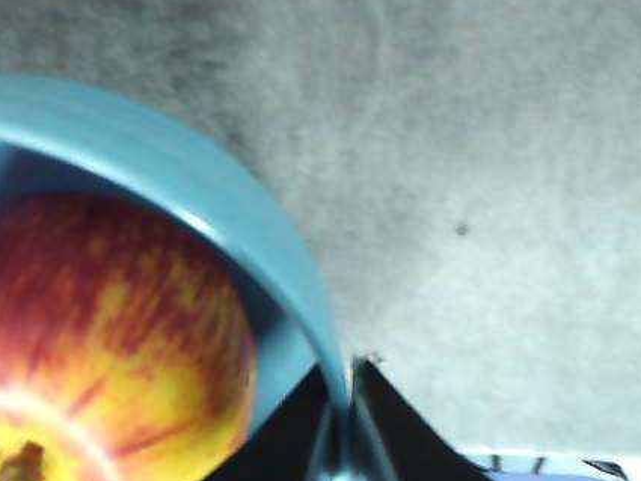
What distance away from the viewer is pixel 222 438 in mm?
120

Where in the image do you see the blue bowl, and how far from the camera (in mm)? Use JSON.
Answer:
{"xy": [237, 210], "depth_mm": 108}

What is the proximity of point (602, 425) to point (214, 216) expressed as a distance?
134mm

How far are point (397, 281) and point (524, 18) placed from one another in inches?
2.64

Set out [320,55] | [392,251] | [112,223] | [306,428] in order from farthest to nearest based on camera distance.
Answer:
1. [392,251]
2. [320,55]
3. [112,223]
4. [306,428]

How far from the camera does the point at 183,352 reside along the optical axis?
0.115m

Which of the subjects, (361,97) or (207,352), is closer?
(207,352)

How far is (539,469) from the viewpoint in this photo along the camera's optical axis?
0.191 metres

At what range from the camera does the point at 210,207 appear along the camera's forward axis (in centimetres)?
10.1

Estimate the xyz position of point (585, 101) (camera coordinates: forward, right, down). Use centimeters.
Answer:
(14.2, 5.6, -2.9)

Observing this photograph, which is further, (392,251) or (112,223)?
(392,251)

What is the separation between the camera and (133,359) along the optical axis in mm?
110

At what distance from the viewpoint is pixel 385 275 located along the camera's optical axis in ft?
0.551

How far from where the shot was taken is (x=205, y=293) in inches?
4.87

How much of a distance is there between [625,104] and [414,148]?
0.148ft

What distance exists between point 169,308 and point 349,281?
63 mm

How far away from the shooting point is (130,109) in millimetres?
117

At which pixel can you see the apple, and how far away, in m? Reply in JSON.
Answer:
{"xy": [47, 355], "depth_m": 0.106}

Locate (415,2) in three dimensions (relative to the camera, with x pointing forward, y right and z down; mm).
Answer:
(138, 19, -48)
